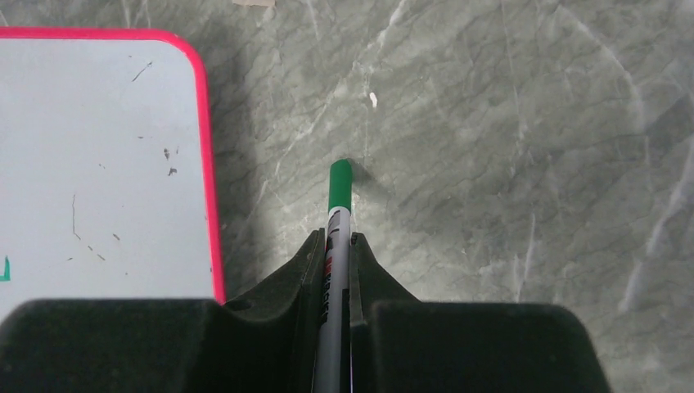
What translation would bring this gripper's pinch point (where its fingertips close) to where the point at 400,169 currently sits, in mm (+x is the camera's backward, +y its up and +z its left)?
(-41, 33, -31)

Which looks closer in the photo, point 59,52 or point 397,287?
point 397,287

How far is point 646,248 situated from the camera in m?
0.155

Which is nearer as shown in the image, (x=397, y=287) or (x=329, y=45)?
(x=397, y=287)

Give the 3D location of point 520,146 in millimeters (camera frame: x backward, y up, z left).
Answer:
(-169, 23, -80)

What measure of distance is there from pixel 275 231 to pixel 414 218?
8.9 cm

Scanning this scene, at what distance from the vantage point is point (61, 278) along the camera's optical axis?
0.191 m

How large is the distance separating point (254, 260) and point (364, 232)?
0.260 ft

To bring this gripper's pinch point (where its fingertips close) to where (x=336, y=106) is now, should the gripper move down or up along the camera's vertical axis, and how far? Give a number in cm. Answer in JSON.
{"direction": "up", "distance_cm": 6.9}

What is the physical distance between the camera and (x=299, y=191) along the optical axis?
0.214 meters

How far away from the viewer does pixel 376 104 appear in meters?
0.191

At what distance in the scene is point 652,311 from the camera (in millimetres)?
157

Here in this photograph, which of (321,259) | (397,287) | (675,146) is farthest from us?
(675,146)

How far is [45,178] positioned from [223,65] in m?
0.116

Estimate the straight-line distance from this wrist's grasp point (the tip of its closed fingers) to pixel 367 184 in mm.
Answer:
56

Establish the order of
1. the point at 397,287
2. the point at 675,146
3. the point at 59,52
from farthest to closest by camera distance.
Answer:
the point at 59,52
the point at 675,146
the point at 397,287

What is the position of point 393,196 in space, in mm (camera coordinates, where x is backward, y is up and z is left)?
(-193, -1, -22)

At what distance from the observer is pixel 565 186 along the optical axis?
164 mm

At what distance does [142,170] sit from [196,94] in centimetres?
5.1

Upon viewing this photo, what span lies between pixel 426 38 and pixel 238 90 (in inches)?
4.64

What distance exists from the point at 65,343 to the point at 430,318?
1.35 inches

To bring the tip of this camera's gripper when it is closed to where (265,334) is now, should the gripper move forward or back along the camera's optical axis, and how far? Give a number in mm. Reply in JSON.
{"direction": "back", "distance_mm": 94}

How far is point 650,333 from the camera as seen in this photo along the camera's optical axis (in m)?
0.158

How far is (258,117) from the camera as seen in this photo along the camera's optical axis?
219mm

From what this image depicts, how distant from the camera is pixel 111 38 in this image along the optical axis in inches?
7.39

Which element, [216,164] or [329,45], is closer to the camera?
[329,45]

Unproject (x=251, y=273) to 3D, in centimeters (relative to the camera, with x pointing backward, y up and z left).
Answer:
(-23.3, -5.2, 6.7)
